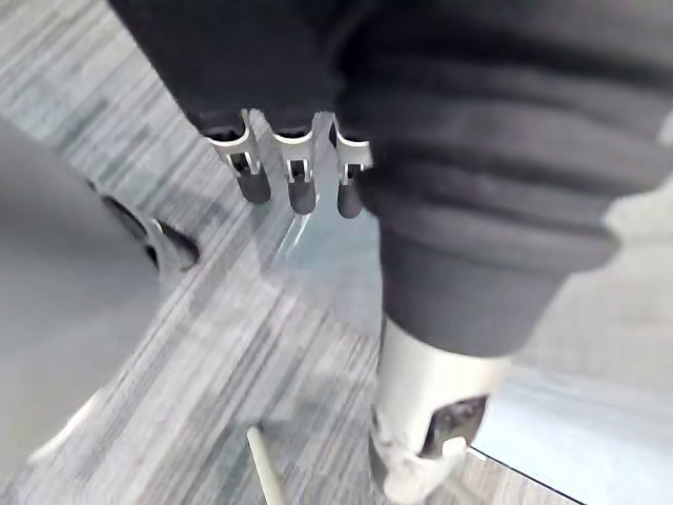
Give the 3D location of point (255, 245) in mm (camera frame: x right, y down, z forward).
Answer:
(-169, -32, 603)

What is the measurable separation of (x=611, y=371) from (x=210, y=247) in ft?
1.85

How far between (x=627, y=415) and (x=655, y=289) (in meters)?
0.20

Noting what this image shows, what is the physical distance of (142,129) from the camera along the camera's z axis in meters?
0.55

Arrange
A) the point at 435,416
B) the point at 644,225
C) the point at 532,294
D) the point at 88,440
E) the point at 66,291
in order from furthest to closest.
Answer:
the point at 88,440, the point at 66,291, the point at 644,225, the point at 435,416, the point at 532,294

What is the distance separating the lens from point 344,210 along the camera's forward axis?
18.2 centimetres

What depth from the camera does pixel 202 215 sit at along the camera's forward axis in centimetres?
57.3

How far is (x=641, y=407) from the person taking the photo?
9.11 inches

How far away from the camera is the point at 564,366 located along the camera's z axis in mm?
224

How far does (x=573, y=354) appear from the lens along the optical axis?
0.20 meters

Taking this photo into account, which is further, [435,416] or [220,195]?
[220,195]

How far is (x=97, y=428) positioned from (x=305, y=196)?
58.2 cm

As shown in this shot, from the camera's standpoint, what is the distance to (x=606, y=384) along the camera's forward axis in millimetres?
219

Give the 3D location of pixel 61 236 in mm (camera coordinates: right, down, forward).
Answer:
(-137, -13, 154)

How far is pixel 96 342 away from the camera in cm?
16.7

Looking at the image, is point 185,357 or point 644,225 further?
point 185,357

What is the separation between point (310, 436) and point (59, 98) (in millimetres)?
731

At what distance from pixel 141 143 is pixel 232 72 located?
1.995ft

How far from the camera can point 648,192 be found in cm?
4.3

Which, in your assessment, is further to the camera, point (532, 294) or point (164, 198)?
point (164, 198)

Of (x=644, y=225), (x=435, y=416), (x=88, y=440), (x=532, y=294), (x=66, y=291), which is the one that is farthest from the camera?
(x=88, y=440)

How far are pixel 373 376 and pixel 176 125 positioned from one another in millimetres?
615

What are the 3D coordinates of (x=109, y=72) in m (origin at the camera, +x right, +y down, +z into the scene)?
(-0.404, -0.329, 0.548)
